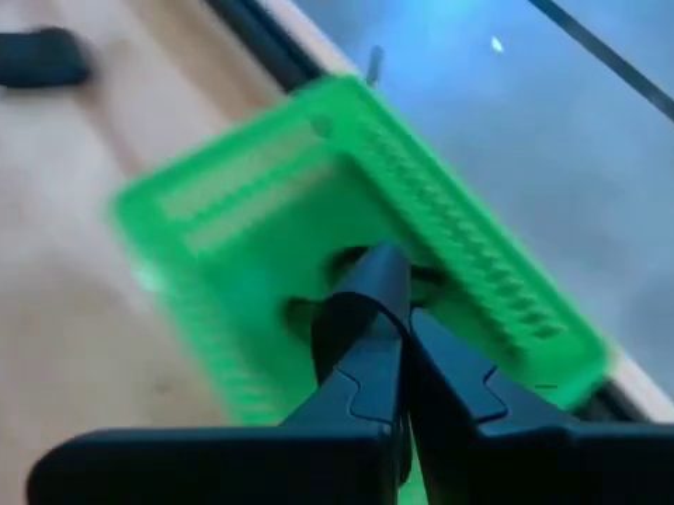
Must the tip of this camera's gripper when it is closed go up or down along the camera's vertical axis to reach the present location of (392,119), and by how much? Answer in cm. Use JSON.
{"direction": "up", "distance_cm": 7.3}

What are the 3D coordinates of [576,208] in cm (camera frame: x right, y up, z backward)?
(66.0, 12.2, -121.5)

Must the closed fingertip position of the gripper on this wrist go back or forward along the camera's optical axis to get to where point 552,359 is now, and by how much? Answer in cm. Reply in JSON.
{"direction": "forward", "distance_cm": 5.9}

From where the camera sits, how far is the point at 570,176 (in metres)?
1.256

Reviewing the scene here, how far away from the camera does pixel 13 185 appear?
0.233m

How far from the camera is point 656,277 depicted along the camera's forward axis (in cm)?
113.9

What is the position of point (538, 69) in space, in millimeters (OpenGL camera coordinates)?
(644, 585, -1414)

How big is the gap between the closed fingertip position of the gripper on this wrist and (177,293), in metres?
0.085

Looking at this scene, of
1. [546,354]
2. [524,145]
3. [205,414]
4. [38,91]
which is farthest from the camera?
[524,145]

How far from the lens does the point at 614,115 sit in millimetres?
1347

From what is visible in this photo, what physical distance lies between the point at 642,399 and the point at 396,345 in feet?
0.554

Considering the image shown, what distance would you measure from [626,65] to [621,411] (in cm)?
165.8

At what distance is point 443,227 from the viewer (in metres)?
0.190

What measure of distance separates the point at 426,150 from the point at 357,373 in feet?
0.410

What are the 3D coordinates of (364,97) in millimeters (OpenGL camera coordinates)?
(12, 64, -189)

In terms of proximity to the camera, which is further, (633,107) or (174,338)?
(633,107)

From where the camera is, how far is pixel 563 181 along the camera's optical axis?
1.247m

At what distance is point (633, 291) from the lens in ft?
3.686

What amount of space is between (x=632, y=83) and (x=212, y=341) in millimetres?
1694

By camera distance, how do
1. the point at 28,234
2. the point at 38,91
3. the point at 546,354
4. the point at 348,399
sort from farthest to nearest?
the point at 38,91
the point at 28,234
the point at 546,354
the point at 348,399

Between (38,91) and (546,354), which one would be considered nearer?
(546,354)

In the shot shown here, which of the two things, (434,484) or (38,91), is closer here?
(434,484)

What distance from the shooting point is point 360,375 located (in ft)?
0.231

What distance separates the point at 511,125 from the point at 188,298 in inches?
53.12

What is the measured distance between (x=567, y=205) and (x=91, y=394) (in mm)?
1277

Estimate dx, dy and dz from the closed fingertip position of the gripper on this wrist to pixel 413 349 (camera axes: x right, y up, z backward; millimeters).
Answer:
(-3, 0, 23)

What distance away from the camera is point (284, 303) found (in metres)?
0.204
